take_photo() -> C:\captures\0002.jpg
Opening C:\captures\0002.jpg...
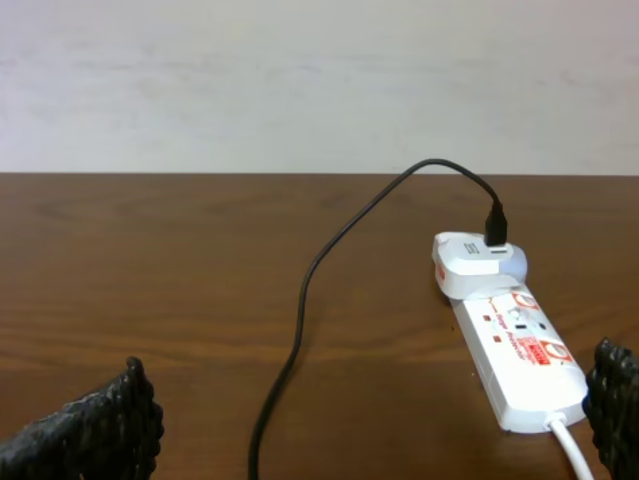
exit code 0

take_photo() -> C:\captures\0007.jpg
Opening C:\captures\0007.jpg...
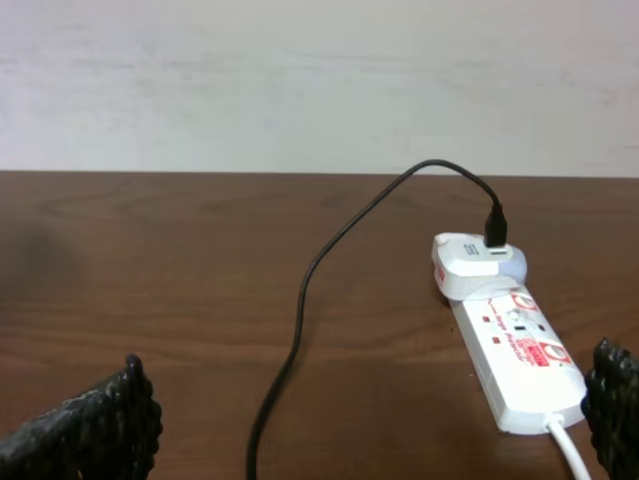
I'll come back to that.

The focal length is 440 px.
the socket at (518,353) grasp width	0.07 m.
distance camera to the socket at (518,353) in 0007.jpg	0.30 m.
